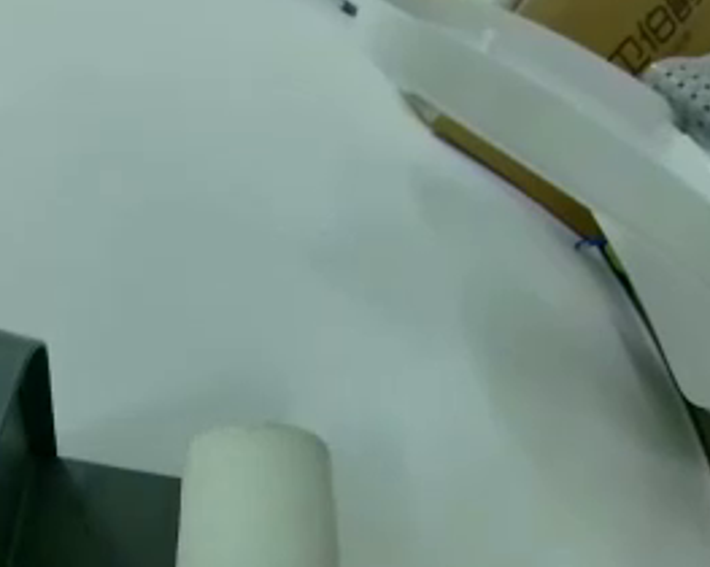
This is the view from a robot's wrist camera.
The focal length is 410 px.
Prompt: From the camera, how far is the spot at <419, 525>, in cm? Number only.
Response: 20.2

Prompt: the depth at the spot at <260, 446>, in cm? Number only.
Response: 9.3

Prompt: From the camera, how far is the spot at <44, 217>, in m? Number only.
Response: 0.214

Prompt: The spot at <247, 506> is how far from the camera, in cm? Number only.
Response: 8.2

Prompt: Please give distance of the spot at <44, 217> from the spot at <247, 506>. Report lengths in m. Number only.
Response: 0.234

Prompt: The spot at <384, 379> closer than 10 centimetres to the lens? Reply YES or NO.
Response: NO

